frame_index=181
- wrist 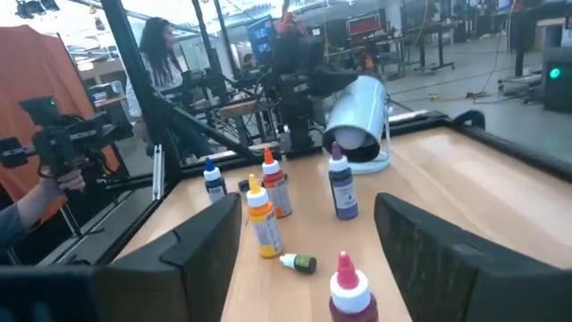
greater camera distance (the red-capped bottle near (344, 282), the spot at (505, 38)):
the spot at (505, 38)
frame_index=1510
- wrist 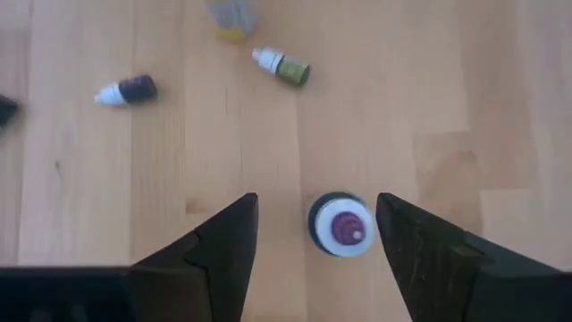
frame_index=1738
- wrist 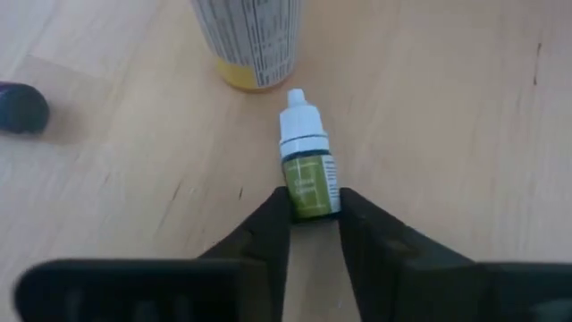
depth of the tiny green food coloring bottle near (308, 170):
0.10 meters
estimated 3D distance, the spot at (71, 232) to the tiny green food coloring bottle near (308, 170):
0.09 meters
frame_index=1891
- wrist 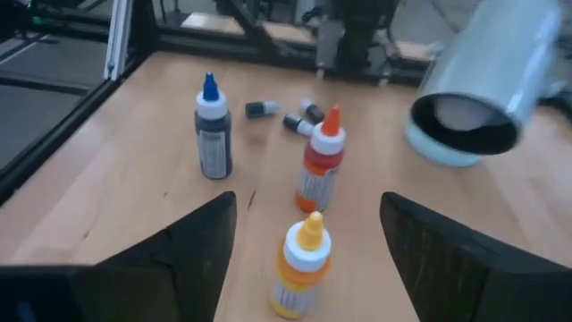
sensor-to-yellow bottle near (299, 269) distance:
0.17 meters
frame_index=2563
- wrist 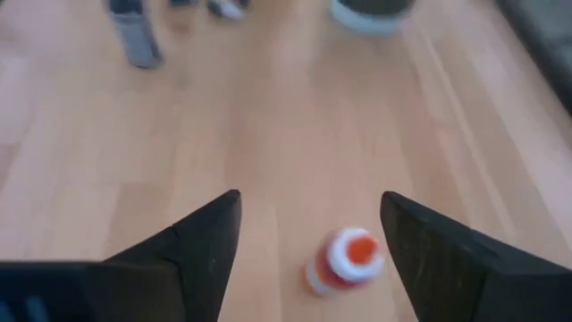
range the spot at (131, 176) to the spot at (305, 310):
0.19 meters
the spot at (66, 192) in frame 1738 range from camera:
0.11 meters
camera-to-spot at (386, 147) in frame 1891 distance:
0.38 meters
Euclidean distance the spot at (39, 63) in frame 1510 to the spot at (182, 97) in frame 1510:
0.13 meters
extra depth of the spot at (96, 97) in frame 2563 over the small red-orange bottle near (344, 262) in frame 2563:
0.14 meters
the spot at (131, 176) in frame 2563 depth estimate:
0.26 meters
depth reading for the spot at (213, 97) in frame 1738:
0.12 meters
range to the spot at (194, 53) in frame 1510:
0.25 meters
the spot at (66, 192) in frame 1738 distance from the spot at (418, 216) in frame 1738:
0.13 meters
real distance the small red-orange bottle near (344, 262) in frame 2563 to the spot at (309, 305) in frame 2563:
0.09 meters
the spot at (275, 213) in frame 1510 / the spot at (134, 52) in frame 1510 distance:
0.19 meters
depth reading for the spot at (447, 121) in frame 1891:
0.32 meters
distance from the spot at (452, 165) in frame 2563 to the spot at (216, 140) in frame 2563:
0.25 meters
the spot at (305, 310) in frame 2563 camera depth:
0.22 meters
